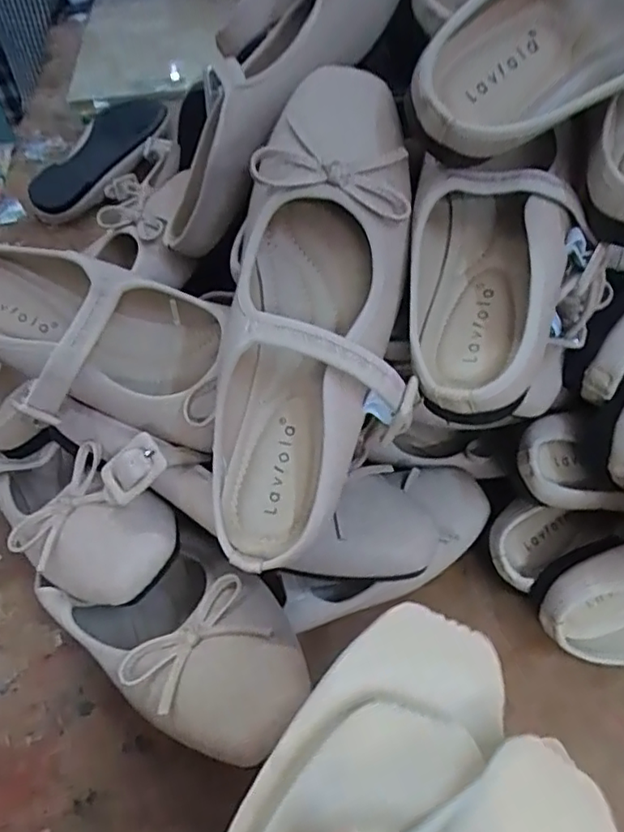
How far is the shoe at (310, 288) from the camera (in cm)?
29.9
